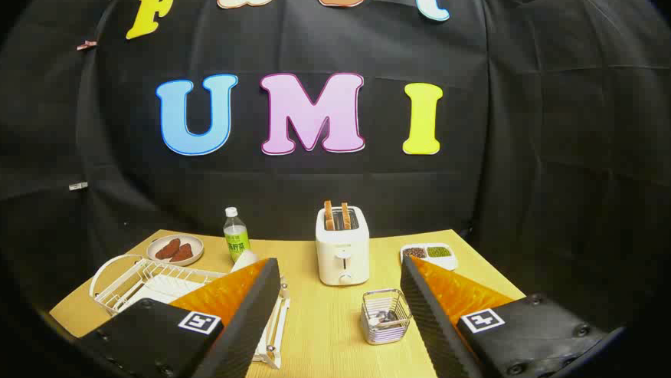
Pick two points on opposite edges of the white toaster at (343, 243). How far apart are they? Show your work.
Real size ≈ 11.8 cm
Edges: (315, 243), (369, 243)
Size in pixels = 369 - 315 = 54 px
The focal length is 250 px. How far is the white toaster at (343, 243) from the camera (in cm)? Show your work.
Depth = focal length · real size / size in pixels = 250 · 11.8 / 54 = 54.6 cm
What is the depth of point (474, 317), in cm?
6.5
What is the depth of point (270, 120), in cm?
80.2
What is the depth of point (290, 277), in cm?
57.7
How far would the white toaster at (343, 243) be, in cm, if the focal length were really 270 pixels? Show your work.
Depth = focal length · real size / size in pixels = 270 · 11.8 / 54 = 59.0 cm
